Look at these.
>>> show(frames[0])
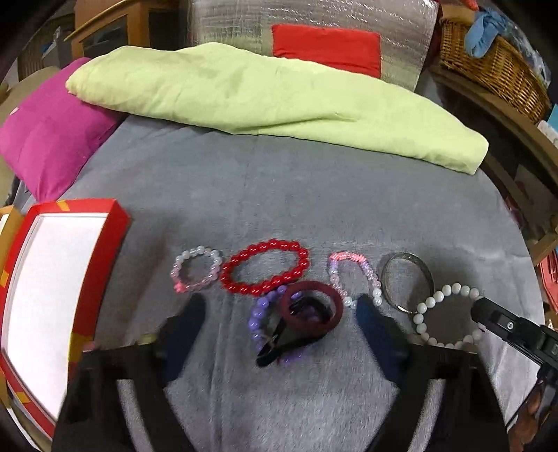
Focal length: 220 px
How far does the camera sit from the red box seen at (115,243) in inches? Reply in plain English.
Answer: Around 6.3 inches.
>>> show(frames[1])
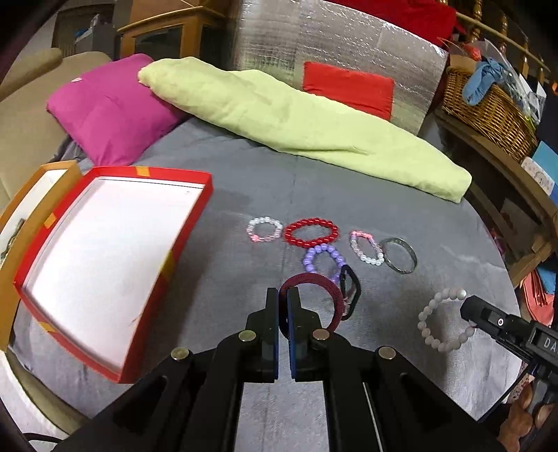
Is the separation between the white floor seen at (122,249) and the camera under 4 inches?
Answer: No.
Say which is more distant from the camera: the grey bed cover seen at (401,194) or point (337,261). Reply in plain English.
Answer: The grey bed cover seen at (401,194) sits farther back.
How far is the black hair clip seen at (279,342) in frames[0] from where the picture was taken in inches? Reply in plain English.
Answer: I'd estimate 5.1 inches.
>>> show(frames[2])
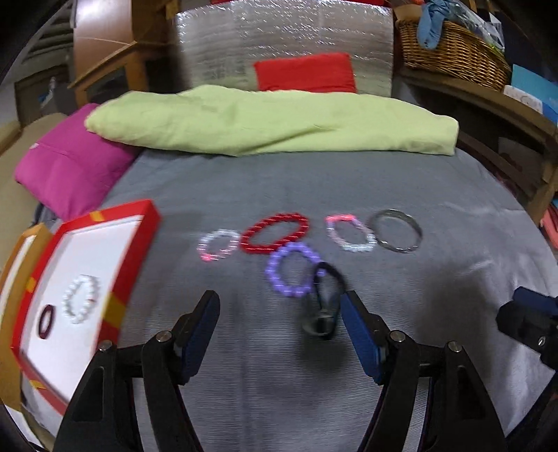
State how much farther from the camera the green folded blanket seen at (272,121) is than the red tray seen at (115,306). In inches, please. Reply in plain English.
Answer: Roughly 8.7 inches.
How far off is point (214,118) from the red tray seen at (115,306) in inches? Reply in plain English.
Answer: Roughly 13.9 inches in a straight line.
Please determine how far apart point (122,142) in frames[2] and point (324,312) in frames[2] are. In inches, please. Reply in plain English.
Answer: Roughly 20.8 inches in a straight line.
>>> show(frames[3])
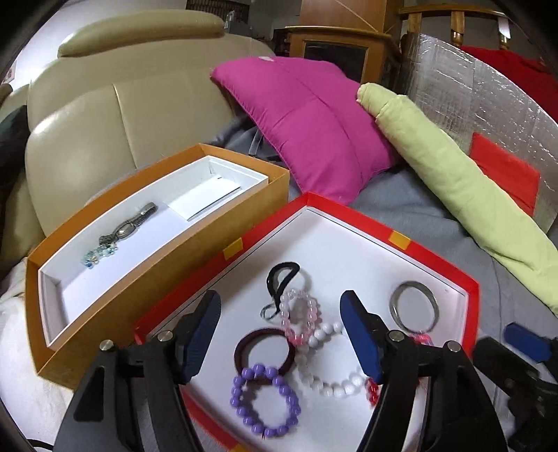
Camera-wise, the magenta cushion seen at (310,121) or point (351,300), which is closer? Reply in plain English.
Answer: The closer one is point (351,300).
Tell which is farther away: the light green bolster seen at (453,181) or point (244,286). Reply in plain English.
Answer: The light green bolster seen at (453,181), I'd say.
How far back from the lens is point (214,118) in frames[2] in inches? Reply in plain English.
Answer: The camera is 13.6 inches from point (214,118) in frames[2].
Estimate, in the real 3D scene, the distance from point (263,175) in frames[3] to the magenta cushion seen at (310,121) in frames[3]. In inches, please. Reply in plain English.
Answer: Approximately 5.1 inches.
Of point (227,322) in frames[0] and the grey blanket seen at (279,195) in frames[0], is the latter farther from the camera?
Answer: Yes.
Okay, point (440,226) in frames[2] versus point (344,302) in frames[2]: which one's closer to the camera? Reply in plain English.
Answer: Point (344,302) in frames[2] is the nearer one.
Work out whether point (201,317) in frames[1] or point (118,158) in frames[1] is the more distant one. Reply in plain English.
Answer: The farther one is point (118,158) in frames[1].
